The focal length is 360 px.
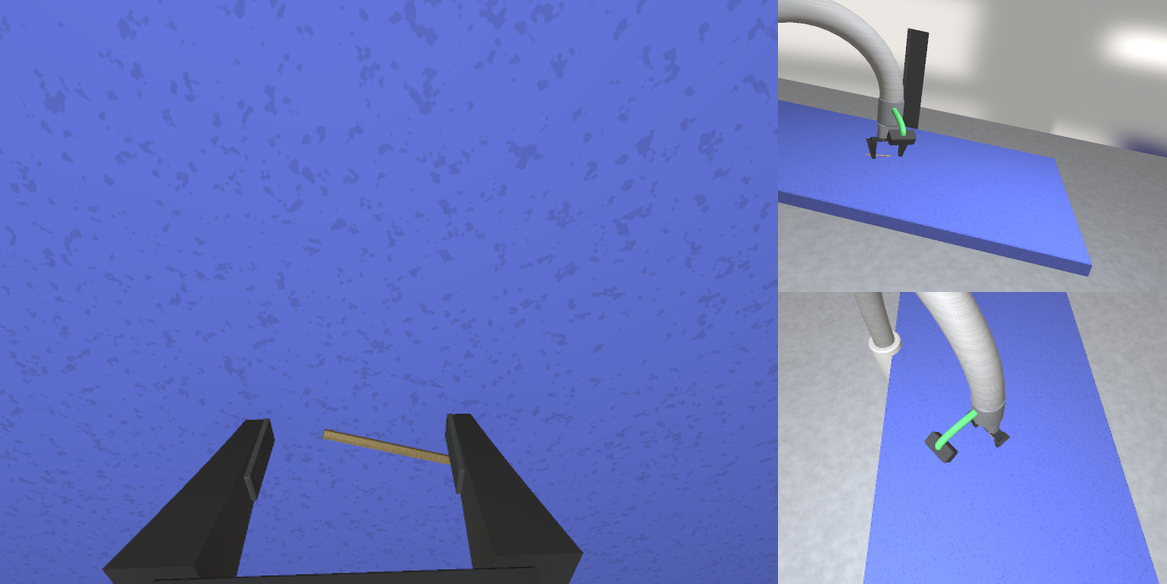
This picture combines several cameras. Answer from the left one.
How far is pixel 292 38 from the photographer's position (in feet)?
0.24

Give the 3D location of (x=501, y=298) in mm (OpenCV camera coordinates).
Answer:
(34, 2, 107)

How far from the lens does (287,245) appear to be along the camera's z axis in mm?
97

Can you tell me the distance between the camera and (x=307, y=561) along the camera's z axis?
19.1 cm

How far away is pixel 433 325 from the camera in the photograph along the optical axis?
112mm

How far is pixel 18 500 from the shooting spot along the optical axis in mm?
160

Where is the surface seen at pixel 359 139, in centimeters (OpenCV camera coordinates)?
(-0.7, -3.6, 8.4)

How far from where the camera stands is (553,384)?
125 millimetres

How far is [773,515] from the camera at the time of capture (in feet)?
0.56

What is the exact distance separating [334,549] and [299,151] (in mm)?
194

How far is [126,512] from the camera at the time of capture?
0.17m

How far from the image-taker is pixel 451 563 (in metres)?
0.19

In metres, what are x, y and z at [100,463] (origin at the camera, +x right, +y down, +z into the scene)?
(-0.118, 0.070, 0.146)

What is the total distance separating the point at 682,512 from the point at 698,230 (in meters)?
0.15
